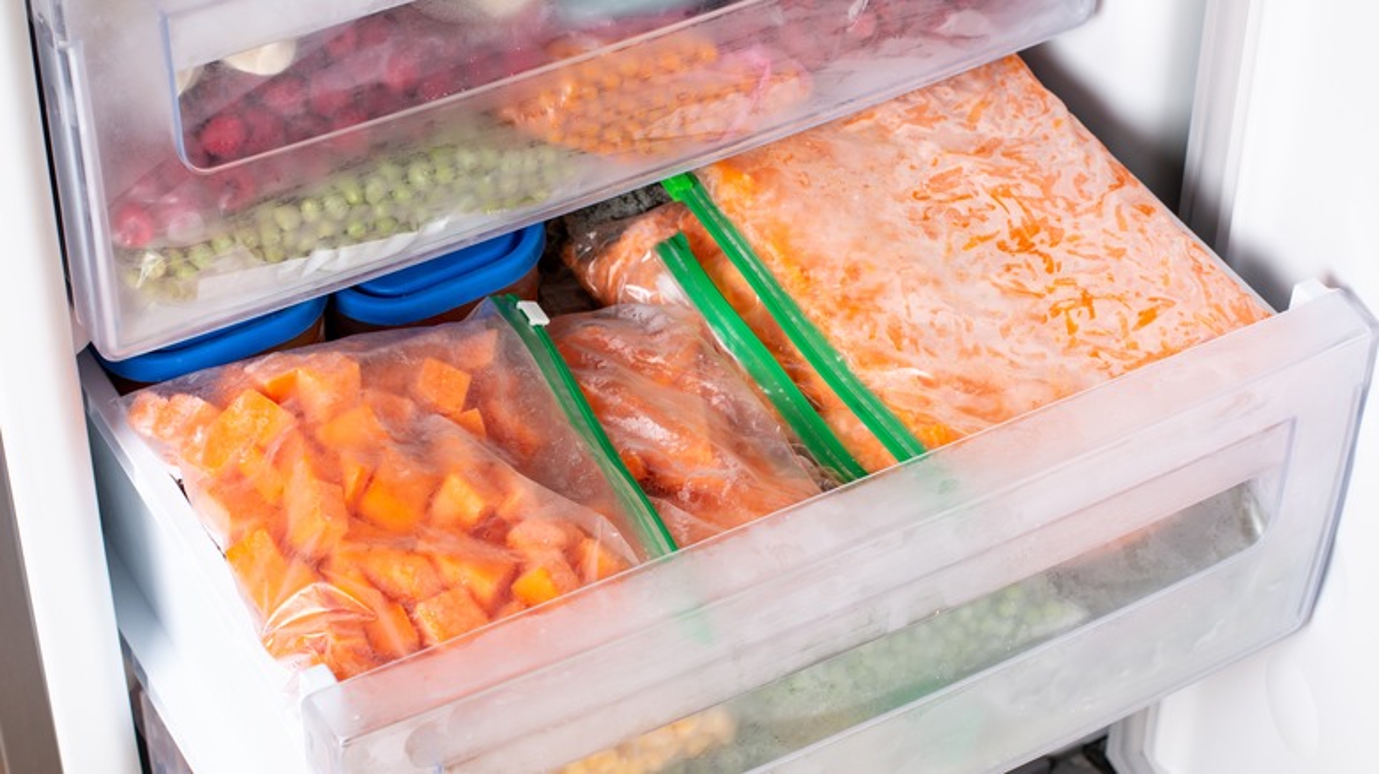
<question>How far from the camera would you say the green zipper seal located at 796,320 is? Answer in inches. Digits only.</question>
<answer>43.6</answer>
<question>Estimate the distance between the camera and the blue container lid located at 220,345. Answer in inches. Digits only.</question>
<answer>42.5</answer>
